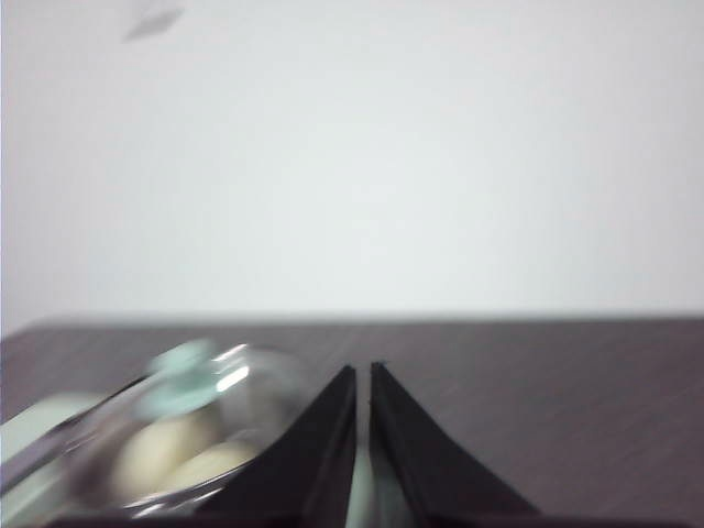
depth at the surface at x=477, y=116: 0.666 metres.
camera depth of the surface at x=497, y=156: 0.674 metres.
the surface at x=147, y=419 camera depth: 0.350 metres.
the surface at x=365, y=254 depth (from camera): 0.769 metres.
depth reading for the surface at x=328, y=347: 0.728 metres.
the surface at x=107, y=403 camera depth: 0.348 metres.
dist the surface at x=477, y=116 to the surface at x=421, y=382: 0.358 metres.
